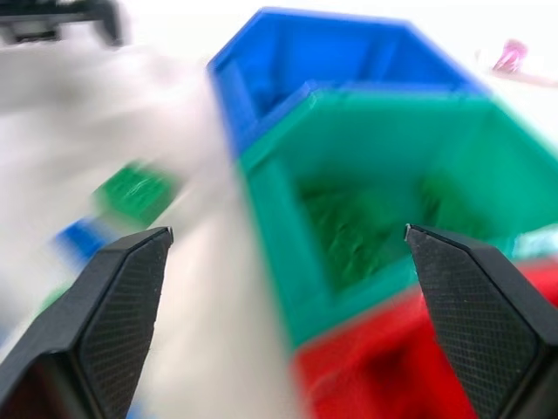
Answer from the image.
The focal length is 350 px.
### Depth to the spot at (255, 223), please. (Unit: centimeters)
19.6cm.

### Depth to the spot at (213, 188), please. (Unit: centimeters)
25.4cm.

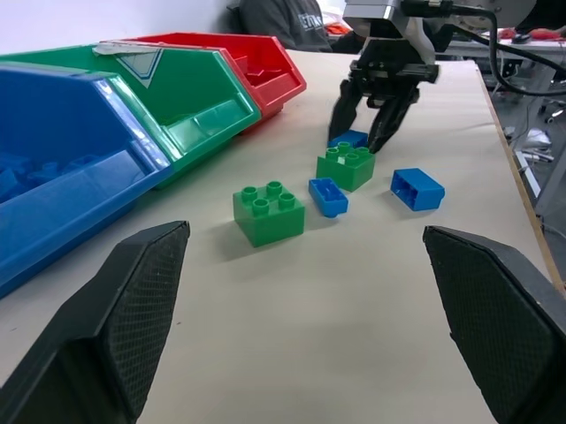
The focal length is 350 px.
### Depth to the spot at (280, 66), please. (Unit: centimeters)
39.4cm.

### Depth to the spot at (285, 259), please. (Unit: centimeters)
18.7cm.

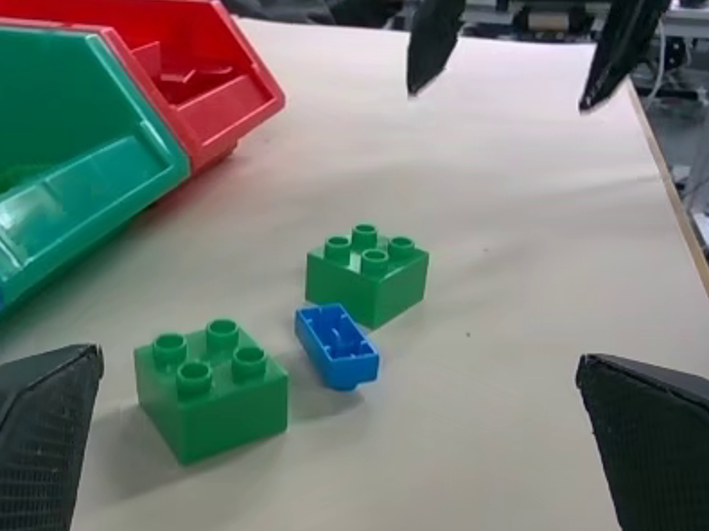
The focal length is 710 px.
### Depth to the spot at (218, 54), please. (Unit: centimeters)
39.9cm.

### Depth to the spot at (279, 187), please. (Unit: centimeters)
36.3cm.

